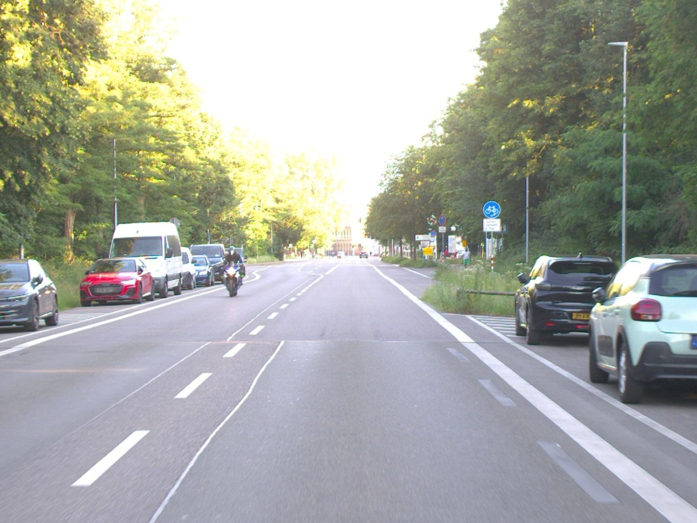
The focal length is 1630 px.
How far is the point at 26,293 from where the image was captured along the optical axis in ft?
105

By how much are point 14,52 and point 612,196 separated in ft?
81.0

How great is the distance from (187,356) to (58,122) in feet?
113

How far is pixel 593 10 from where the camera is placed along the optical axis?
6950 centimetres

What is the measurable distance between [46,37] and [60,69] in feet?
4.52

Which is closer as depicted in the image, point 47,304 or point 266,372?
point 266,372

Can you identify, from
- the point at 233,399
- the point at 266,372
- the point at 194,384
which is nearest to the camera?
the point at 233,399

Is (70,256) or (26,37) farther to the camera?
(70,256)

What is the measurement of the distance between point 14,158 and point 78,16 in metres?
5.43

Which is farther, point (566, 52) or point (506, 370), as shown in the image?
point (566, 52)

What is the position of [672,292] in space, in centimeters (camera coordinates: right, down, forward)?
(313, 29, 1571)

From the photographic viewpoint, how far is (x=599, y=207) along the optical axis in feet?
234

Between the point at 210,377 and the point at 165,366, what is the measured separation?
2.11 meters

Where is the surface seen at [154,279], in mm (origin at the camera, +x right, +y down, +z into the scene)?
(-5822, 540, 48980)

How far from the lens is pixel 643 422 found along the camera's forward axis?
14463mm

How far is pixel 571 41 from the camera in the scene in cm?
7099

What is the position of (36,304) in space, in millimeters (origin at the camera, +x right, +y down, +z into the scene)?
(-6101, 829, 31999)

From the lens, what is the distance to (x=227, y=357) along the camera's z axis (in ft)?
72.5

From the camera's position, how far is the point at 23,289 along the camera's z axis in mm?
32067

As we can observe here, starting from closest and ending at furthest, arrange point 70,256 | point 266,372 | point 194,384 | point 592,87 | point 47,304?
point 194,384 → point 266,372 → point 47,304 → point 592,87 → point 70,256

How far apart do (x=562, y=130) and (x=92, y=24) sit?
26731 millimetres

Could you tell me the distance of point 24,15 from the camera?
5489 centimetres

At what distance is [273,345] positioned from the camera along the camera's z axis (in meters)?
24.6
